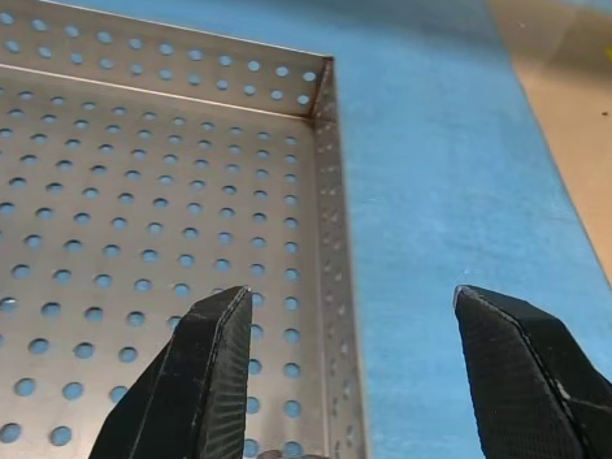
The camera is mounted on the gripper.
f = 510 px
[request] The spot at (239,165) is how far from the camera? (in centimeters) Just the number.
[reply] 25.4
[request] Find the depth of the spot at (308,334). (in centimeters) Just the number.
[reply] 19.9
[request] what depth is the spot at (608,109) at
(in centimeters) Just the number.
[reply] 39.9
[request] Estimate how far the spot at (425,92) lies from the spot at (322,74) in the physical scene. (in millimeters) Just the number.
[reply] 101
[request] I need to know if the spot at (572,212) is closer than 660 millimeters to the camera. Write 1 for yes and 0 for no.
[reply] 1
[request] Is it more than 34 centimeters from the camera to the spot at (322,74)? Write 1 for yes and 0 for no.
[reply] 0
